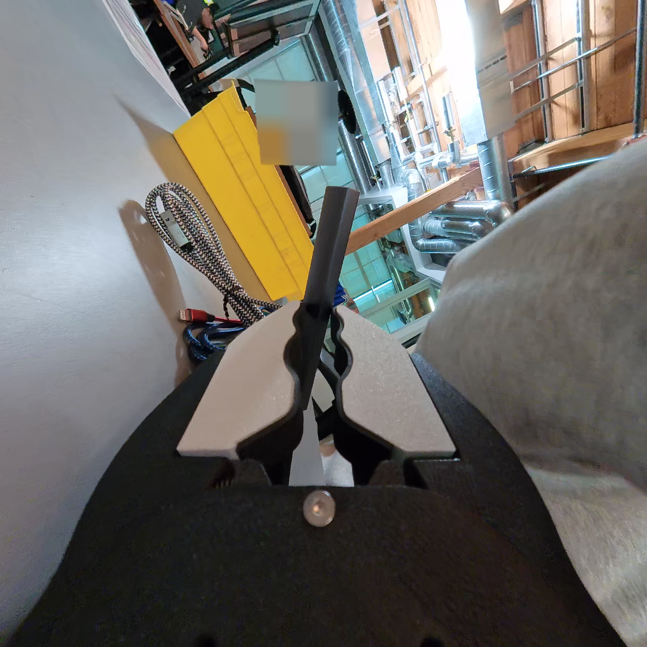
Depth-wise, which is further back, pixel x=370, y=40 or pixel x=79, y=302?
pixel x=370, y=40
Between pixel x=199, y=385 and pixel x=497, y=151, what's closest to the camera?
pixel x=199, y=385
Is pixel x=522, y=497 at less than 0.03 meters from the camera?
No.
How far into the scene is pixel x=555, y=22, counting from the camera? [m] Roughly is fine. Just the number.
2.2
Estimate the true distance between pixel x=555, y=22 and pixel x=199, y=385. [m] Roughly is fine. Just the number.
3.8
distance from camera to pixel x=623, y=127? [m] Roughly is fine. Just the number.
2.0
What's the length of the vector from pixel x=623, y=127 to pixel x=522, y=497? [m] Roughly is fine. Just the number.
3.3
